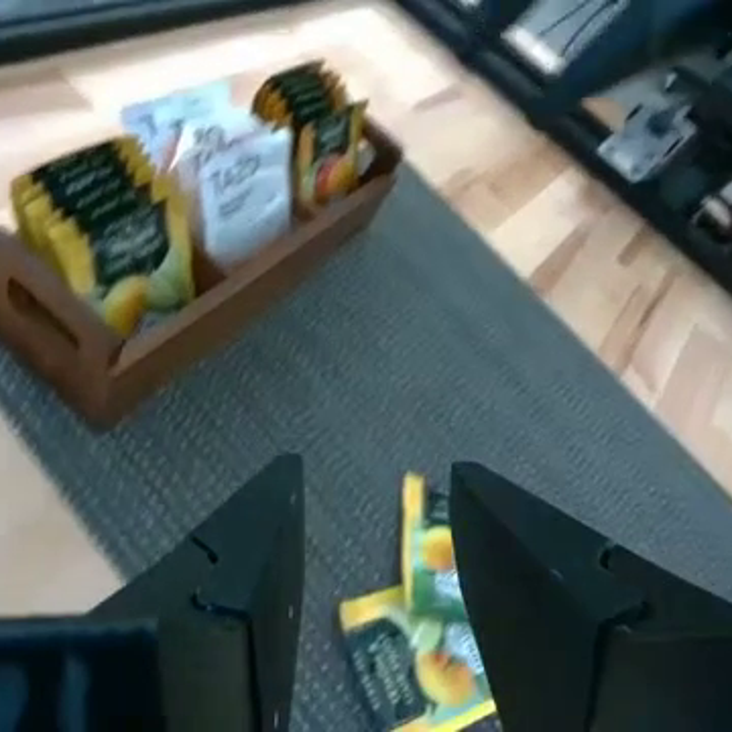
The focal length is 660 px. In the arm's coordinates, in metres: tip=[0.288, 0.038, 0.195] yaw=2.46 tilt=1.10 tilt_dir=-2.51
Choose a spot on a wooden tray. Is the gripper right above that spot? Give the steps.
Wooden tray: at (106, 369)
Going straight down, the gripper lands at: (125, 715)
Gap right in the picture ≈ -0.042 m
Gap up in the picture ≈ 0.113 m
Picture right, in the arm's axes = (cos(yaw), sin(yaw)) = (cos(2.46), sin(2.46)) = (-0.777, 0.630)
Picture up, in the arm's axes = (-sin(yaw), cos(yaw)) = (-0.630, -0.777)
Move = gap right × picture right + gap up × picture up = -0.042 × (-0.777, 0.630) + 0.113 × (-0.630, -0.777) = (-0.039, -0.114) m
New position = tip + move = (0.288, 0.038) + (-0.039, -0.114) = (0.249, -0.076) m
Length of the move = √((-0.039)² + (-0.114)²) = 0.120 m
Lined up (within 0.02 m)? 0.120 ≥ 0.02, so no
